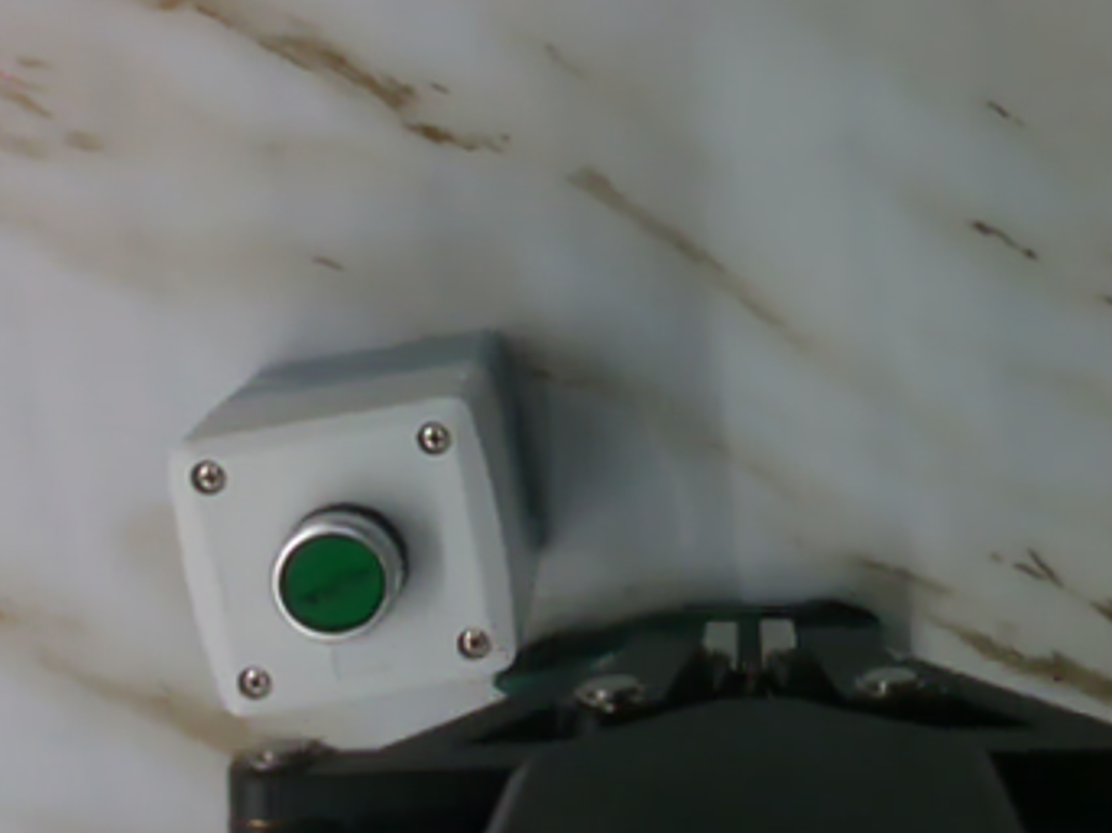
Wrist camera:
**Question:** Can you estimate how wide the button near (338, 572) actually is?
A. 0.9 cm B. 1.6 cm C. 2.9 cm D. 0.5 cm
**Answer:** C.

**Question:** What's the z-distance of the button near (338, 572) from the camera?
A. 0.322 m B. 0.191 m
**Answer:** A.

